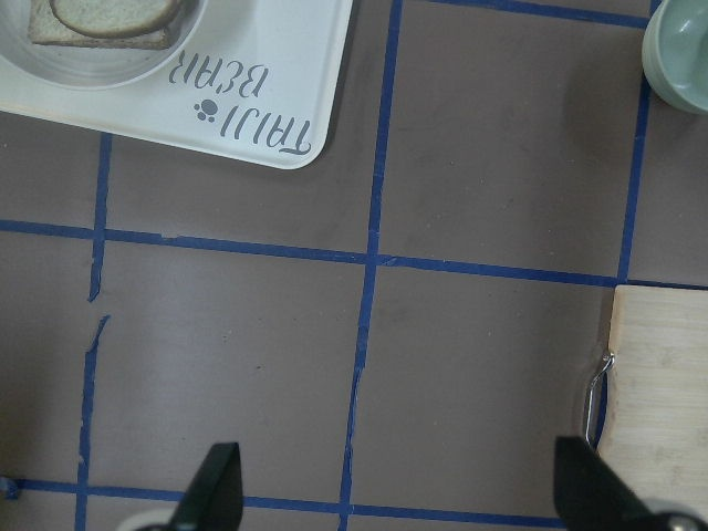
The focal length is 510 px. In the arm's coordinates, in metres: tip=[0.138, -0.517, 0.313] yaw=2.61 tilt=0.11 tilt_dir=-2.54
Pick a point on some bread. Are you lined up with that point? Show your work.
Bread: pixel (100, 19)
Going straight down, the gripper lands at: (355, 324)
Error right in the picture ≈ -0.199 m
Error up in the picture ≈ 0.254 m
Picture right, in the arm's axes = (cos(yaw), sin(yaw)) = (cos(2.61), sin(2.61)) = (-0.862, 0.507)
Picture up, in the arm's axes = (-sin(yaw), cos(yaw)) = (-0.507, -0.862)
Move = error right × picture right + error up × picture up = -0.199 × (-0.862, 0.507) + 0.254 × (-0.507, -0.862) = (0.043, -0.320) m
New position = tip + move = (0.138, -0.517) + (0.043, -0.320) = (0.181, -0.837) m
Length of the move = √(0.043² + (-0.320)²) = 0.323 m
Lined up (within 0.02 m)? 0.323 ≥ 0.02, so no
